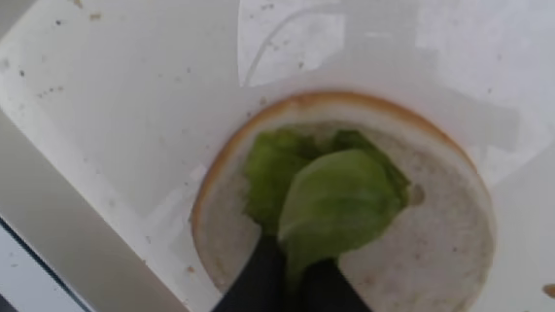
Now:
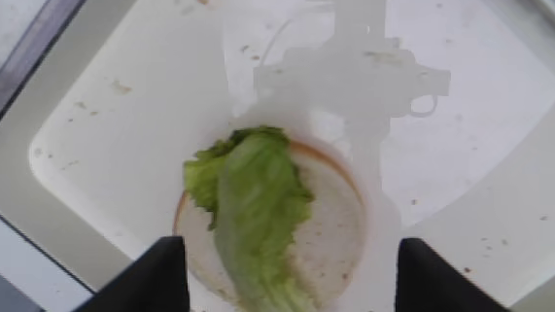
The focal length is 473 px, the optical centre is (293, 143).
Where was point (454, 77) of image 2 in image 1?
out of view
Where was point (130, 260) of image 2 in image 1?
[121, 243]
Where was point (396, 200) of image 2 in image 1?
[541, 222]
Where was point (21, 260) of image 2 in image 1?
out of view
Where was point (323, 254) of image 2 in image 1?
[416, 286]
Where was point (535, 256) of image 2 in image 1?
out of view
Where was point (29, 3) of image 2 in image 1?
out of view
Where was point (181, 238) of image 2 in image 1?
on the gripper
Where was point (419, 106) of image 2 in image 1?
out of view
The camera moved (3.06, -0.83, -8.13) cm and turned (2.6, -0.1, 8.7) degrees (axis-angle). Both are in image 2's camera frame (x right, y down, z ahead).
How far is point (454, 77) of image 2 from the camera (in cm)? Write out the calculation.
Same point in image 1: out of view, so can't triangulate
Depth by eye ≈ 20.7 cm
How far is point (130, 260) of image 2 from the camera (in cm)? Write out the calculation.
Same point in image 1: (121, 243)
Lens distortion: small
Corrected for the turn = (121, 243) rotated by (-2.6, 0.1, -8.7) degrees = (139, 291)
Disparity in y = 291 - 260 = 31 px
Pixels from centre = 291 - 143 = 148 px
Depth = (focal length × move down - pixels from centre × move ahead) / disparity = (473 × (-0.83) - 148 × (-8.13)) / 31 = (-392.59 - (-1203.24)) / 31 = 810.65 / 31 = 26.1 cm
